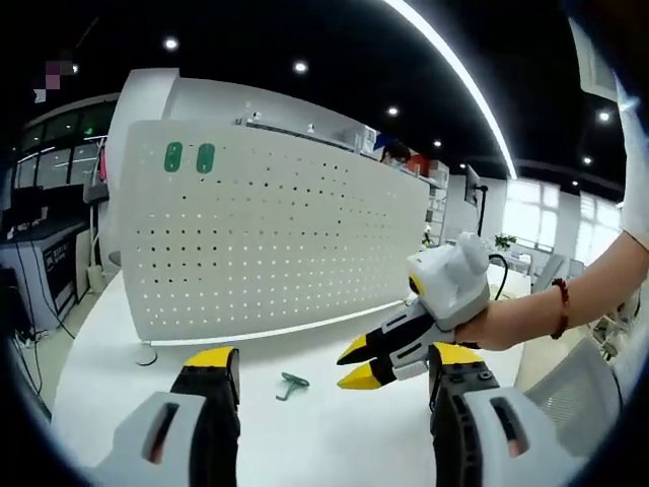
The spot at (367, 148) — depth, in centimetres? The camera is 281.6 centimetres from the spot at (367, 148).
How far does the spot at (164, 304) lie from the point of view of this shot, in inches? Close to 10.3 inches.
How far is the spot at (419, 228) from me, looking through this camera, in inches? Its depth is about 23.0 inches.
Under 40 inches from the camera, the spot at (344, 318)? Yes
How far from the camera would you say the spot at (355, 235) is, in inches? It's roughly 17.7 inches from the lens.
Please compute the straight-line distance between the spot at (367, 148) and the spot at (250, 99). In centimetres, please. Looks like 179.1 centimetres.
